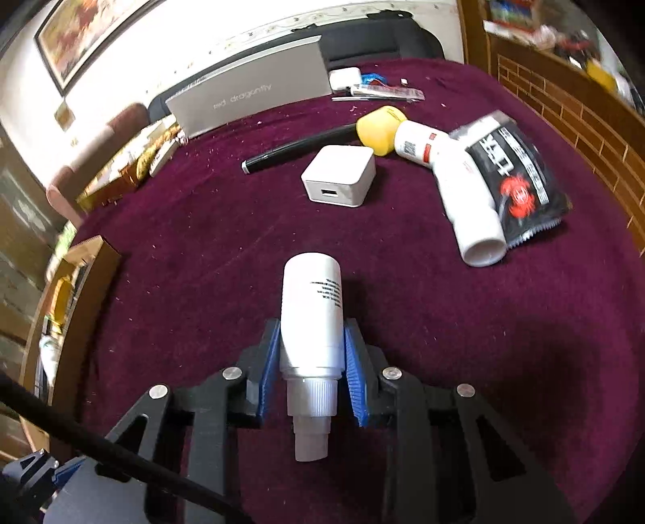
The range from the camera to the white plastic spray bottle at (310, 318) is 10.3 centimeters.
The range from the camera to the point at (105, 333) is 18.4 centimeters.
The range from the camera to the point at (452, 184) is 12.9 centimeters.
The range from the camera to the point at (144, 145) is 41.0 centimeters.
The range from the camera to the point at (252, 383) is 7.4 centimeters.
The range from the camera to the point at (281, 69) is 28.8 centimeters.
